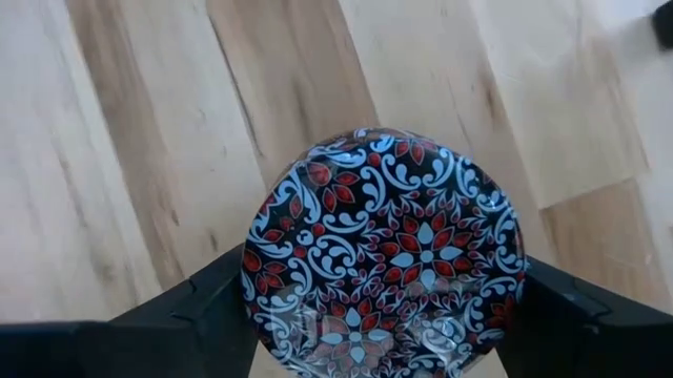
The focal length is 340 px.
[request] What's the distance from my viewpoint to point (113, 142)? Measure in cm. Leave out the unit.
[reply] 11.2
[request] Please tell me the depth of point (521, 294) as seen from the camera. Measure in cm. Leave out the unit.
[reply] 7.4
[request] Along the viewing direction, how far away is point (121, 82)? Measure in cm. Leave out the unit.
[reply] 11.2
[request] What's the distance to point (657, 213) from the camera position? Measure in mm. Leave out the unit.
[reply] 121
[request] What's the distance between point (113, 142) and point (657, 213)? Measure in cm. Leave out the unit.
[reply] 19.1
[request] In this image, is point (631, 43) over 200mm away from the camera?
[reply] no
